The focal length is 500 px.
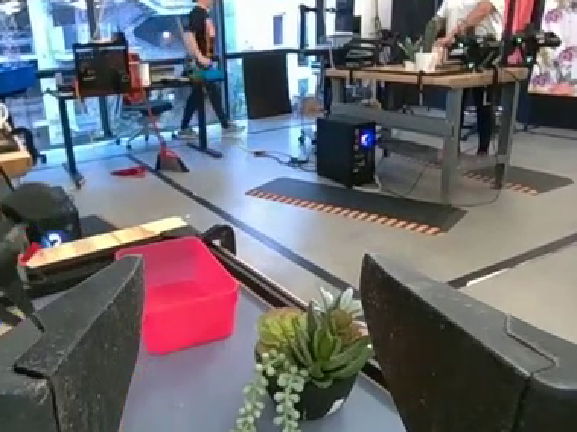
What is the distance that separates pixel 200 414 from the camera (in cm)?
47.1

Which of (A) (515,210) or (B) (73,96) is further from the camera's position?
(A) (515,210)

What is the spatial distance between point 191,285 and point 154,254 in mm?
65

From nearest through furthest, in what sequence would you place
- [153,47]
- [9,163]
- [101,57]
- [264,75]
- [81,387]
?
[81,387]
[9,163]
[101,57]
[153,47]
[264,75]

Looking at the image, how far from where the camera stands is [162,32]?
109.36 inches

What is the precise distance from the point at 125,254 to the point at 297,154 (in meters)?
3.000

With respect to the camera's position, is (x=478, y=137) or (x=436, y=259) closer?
(x=436, y=259)

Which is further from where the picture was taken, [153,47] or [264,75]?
[264,75]

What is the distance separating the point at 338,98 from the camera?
2816mm

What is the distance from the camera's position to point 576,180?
11.336 feet

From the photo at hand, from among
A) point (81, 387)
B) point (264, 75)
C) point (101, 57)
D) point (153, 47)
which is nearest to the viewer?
point (81, 387)

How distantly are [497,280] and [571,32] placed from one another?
2.534 metres

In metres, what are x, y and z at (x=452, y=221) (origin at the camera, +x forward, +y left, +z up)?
(2.760, -0.833, -0.023)

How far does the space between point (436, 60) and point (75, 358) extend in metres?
2.627

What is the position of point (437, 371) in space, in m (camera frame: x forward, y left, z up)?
(0.084, -0.023, -0.024)

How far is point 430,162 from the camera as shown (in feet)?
11.971

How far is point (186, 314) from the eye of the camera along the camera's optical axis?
55.7 centimetres

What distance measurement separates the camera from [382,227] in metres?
2.636

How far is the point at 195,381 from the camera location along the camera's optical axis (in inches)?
20.15

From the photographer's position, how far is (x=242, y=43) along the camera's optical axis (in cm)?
311.4

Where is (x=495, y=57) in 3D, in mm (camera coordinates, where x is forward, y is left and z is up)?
(2587, -994, 779)

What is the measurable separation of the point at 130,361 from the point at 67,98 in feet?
7.543

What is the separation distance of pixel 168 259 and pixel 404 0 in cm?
309.9
